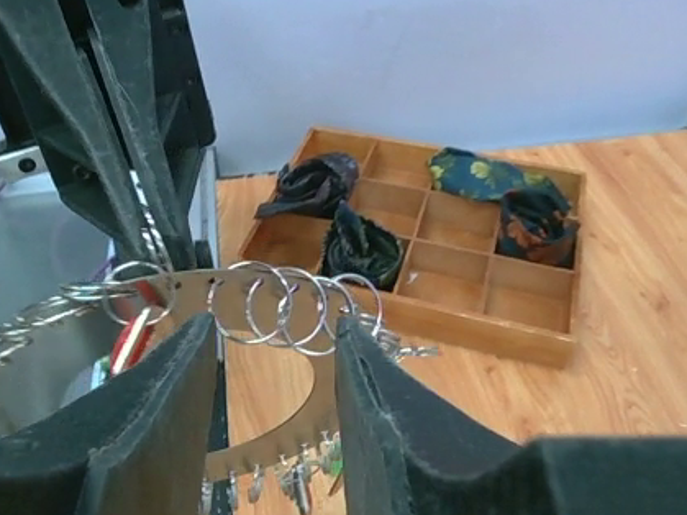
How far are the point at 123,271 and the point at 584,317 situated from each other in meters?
0.603

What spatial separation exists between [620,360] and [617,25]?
460mm

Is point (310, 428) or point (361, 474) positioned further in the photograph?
point (310, 428)

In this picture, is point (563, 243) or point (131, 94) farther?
point (563, 243)

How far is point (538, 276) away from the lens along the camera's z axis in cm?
67.7

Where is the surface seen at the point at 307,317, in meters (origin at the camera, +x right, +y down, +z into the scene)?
(-0.010, 0.016, 0.171)

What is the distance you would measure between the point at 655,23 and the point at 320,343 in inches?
34.09

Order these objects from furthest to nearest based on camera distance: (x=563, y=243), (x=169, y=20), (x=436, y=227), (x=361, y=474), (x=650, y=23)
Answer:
1. (x=650, y=23)
2. (x=436, y=227)
3. (x=563, y=243)
4. (x=169, y=20)
5. (x=361, y=474)

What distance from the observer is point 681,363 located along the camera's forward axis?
64.4 centimetres

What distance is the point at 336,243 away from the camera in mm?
667

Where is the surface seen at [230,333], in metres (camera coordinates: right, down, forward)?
(-0.030, 0.020, 0.168)

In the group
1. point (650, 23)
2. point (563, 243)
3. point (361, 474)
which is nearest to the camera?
point (361, 474)

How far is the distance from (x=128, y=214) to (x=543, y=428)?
516mm

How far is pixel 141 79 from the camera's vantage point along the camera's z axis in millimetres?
174

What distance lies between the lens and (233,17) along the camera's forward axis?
2.468 feet

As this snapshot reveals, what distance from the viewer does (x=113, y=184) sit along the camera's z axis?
16.7 centimetres

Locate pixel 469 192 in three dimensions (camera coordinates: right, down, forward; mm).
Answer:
(141, -73, 727)

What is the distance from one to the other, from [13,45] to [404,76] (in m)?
0.722

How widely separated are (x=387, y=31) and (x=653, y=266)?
418mm

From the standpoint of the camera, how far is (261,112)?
0.850 meters

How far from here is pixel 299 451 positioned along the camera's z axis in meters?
0.186

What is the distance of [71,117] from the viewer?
0.169 m

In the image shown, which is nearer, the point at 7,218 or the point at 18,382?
the point at 18,382
